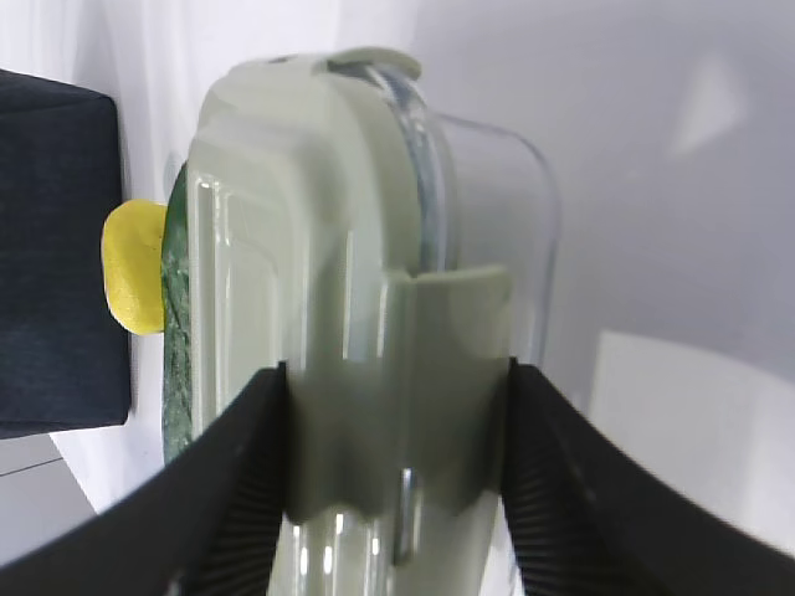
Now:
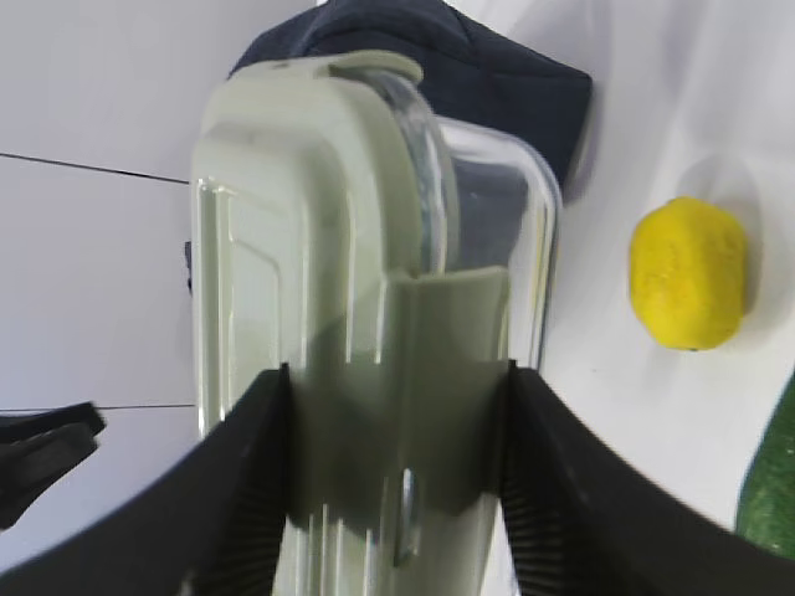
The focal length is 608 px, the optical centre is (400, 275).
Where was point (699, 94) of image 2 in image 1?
[153, 101]
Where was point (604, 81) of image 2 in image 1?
[115, 97]
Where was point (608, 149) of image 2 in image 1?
[130, 159]
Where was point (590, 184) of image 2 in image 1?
[131, 193]
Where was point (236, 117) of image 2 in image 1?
moved
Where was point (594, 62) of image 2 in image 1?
[108, 81]
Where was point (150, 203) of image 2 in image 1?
out of view
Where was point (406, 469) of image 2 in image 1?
moved
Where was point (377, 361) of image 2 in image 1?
moved
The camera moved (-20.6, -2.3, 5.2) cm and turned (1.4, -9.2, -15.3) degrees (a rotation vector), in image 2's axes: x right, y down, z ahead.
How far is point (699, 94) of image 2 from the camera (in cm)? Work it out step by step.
Match in image 1: (153, 101)
Lens distortion: small
Without the rotation = (153, 101) rotated by (-1.4, 9.2, 15.3) degrees = (310, 81)
Disparity in x = 310 − 699 = -389 px
Pixels from centre = 310 − 400 = -90 px
Depth = (focal length × move right − pixels from centre × move ahead) ÷ disparity = (608 × (-20.6) − (-90) × 5.2) ÷ (-389) = (-12524.8 − (-468)) ÷ (-389) = -12056.8 ÷ (-389) = 31.0 cm
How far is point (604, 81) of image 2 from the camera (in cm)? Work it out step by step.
Match in image 1: (115, 97)
Lens distortion: small
Without the rotation = (115, 97) rotated by (-1.4, 9.2, 15.3) degrees = (278, 70)
Disparity in x = 278 − 604 = -326 px
Pixels from centre = 278 − 400 = -122 px
Depth = (focal length × move right − pixels from centre × move ahead) ÷ disparity = (608 × (-20.6) − (-122) × 5.2) ÷ (-326) = (-12524.8 − (-634.4)) ÷ (-326) = -11890.4 ÷ (-326) = 36.5 cm
